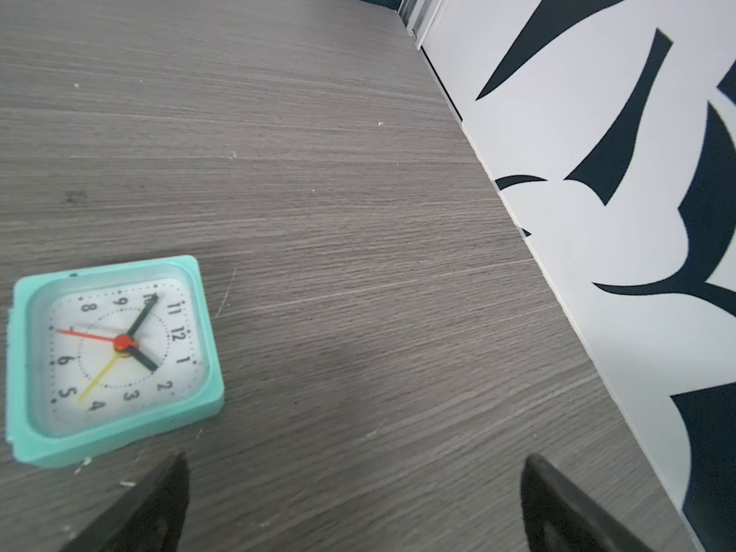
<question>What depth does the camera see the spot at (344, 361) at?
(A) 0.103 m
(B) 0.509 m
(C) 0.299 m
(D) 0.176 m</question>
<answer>(D) 0.176 m</answer>
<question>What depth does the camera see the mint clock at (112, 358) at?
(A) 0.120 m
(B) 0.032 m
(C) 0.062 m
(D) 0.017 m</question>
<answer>(A) 0.120 m</answer>
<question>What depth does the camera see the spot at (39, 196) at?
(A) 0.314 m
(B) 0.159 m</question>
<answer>(B) 0.159 m</answer>
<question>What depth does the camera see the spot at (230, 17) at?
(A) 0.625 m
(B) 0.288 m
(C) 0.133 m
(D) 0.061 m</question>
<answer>(B) 0.288 m</answer>
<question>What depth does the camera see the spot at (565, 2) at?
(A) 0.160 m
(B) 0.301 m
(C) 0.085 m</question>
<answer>(B) 0.301 m</answer>
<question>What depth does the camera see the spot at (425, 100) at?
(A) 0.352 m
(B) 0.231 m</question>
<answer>(A) 0.352 m</answer>
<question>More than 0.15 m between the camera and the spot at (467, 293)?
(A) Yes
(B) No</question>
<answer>(A) Yes</answer>
